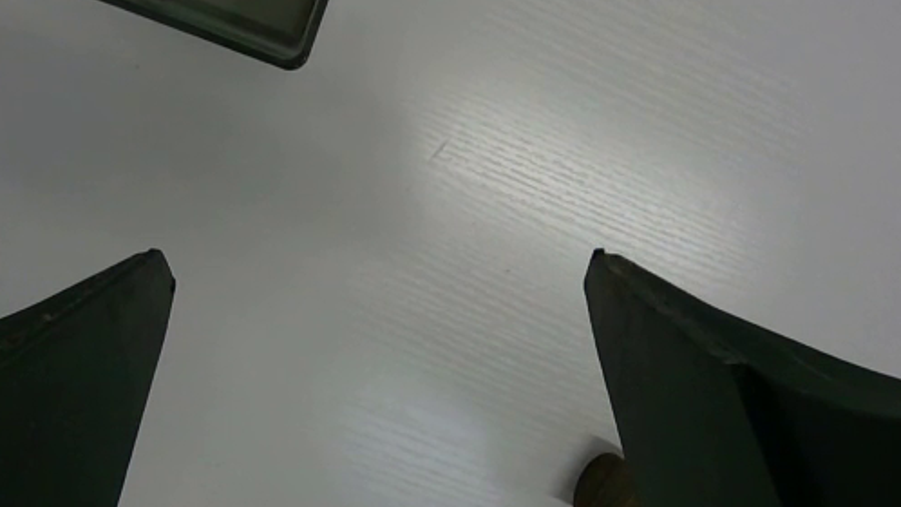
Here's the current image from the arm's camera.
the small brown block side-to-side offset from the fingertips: Right by 9.5 centimeters
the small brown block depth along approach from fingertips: 0.8 centimeters
